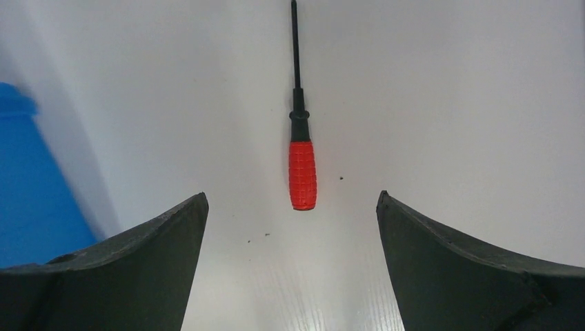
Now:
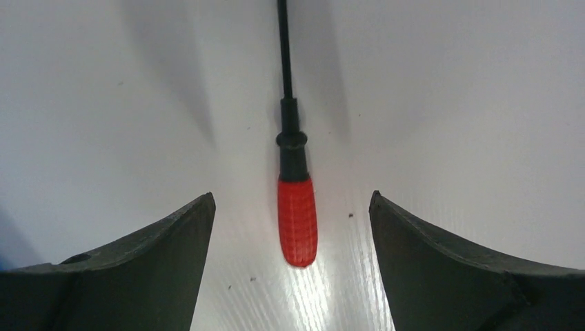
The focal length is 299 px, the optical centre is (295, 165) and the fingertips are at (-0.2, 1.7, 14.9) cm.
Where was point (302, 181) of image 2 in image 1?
[306, 141]
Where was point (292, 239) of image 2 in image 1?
[297, 185]
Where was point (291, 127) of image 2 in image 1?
[299, 105]
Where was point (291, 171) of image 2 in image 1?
[298, 134]
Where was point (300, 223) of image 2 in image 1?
[304, 171]
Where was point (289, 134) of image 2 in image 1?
[298, 109]
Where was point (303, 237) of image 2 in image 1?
[306, 183]
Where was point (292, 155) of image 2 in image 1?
[299, 123]
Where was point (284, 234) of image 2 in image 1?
[291, 182]
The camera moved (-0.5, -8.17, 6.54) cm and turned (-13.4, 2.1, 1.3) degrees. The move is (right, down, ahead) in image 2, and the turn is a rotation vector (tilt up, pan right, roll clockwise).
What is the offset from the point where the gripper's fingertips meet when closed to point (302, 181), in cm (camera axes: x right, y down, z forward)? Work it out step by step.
Match in image 1: (306, 141)
Lens distortion: small
Corrected for the turn = (306, 141) rotated by (13.4, -2.1, -1.3) degrees = (294, 68)
Shift in y = 68 - 181 = -113 px
Pixels from centre = 68 - 165 = -97 px
Depth = (focal length × move down - pixels from centre × move ahead) / shift = (299 × (-8.17) - (-97) × 6.54) / (-113) = (-2442.83 - (-634.38)) / (-113) = -1808.45 / (-113) = 16.0 cm
Right of the camera = (x - centre x) × depth / focal length = (302 - 295) × 16.0 / 299 = 0.4 cm
Down from the camera = (y - centre y) × depth / focal length = (181 - 165) × 16.0 / 299 = 0.9 cm
Offset = (right, down, depth) - fingertips = (0.4, 0.9, 16.0) - (-0.2, 1.7, 14.9) = (0.6, -0.8, 1.1) cm
Between the fingers? maybe
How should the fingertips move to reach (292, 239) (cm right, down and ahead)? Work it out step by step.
Match in image 1: (297, 185)
Lens distortion: small
Corrected for the turn = (297, 185) rotated by (13.4, -2.1, -1.3) degrees = (286, 115)
Shift in y = 115 - 239 = -124 px
Pixels from centre = 115 - 165 = -50 px
Depth = (focal length × move down - pixels from centre × move ahead) / shift = (299 × (-8.17) - (-50) × 6.54) / (-124) = (-2442.83 - (-327)) / (-124) = -2115.83 / (-124) = 17.1 cm
Right of the camera = (x - centre x) × depth / focal length = (292 - 295) × 17.1 / 299 = -0.2 cm
Down from the camera = (y - centre y) × depth / focal length = (239 - 165) × 17.1 / 299 = 4.2 cm
Offset = (right, down, depth) - fingertips = (-0.2, 4.2, 17.1) - (-0.2, 1.7, 14.9) = (0.0, 2.5, 2.2) cm
Between the fingers? no
